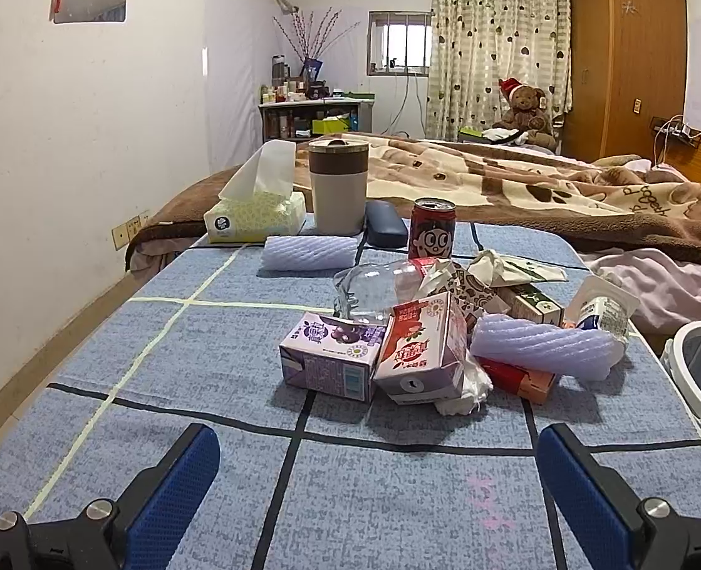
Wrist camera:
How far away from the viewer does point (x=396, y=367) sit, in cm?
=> 24.4
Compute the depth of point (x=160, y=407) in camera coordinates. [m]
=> 0.258
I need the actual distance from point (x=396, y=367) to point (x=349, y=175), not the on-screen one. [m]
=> 0.343
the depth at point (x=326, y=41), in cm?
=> 250.4
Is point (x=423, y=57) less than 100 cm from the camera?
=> no
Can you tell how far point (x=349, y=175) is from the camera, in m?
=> 0.518
